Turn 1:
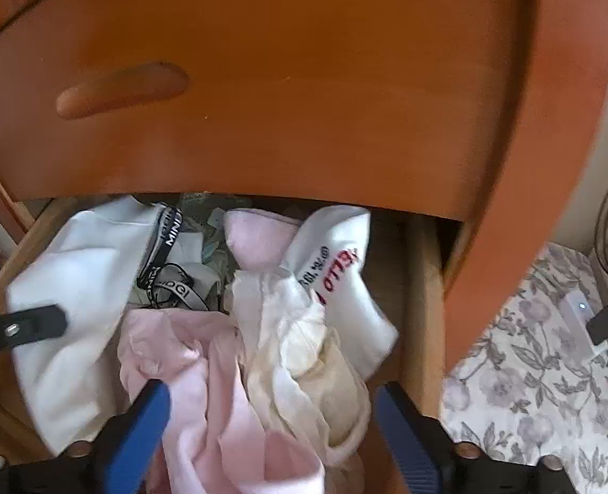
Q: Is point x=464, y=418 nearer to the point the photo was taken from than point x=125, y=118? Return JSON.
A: {"answer": false}
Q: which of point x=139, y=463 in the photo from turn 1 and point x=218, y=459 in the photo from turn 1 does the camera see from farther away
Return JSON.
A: {"answer": "point x=218, y=459 in the photo from turn 1"}
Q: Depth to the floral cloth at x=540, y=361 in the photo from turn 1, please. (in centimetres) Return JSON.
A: {"answer_cm": 36.1}
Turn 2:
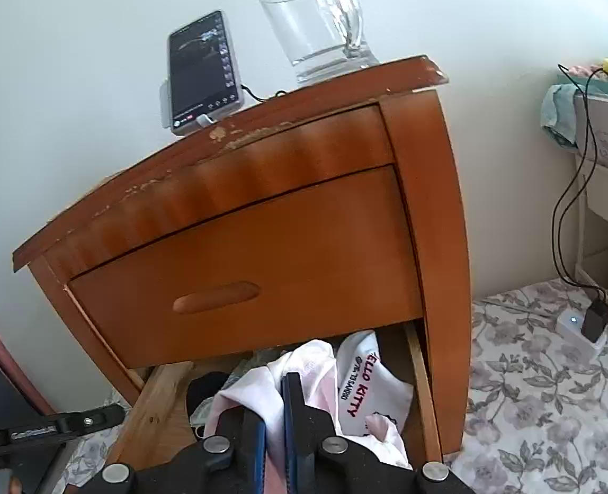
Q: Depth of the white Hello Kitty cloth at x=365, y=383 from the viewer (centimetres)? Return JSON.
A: {"answer_cm": 31.3}
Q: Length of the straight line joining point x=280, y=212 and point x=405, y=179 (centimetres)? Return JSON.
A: {"answer_cm": 10.1}
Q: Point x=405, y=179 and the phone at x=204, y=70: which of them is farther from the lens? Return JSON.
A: {"answer": "phone at x=204, y=70"}
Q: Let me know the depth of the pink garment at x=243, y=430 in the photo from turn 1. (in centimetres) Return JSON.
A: {"answer_cm": 12.8}
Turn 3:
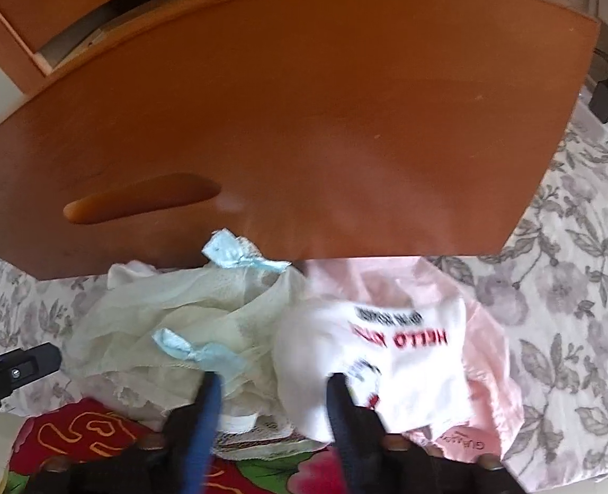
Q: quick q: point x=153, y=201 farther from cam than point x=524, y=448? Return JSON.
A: {"answer": false}
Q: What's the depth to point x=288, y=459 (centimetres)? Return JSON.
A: {"answer_cm": 14.2}
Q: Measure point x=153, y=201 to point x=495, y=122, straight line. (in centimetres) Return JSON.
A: {"answer_cm": 14.8}
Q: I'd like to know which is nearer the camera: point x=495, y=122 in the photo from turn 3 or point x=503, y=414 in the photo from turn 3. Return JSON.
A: {"answer": "point x=495, y=122 in the photo from turn 3"}
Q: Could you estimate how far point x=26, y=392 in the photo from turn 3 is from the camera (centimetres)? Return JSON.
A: {"answer_cm": 30.2}
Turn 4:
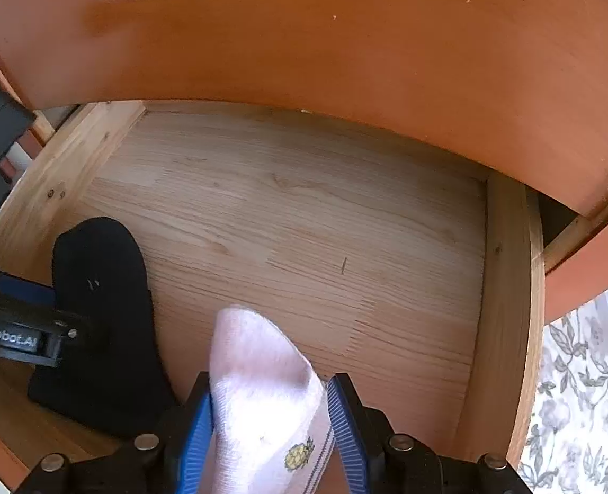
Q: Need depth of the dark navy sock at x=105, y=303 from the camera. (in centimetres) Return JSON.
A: {"answer_cm": 19.0}
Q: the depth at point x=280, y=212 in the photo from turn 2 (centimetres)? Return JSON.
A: {"answer_cm": 25.9}
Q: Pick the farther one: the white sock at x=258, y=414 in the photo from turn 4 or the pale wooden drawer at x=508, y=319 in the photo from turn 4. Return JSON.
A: {"answer": "pale wooden drawer"}
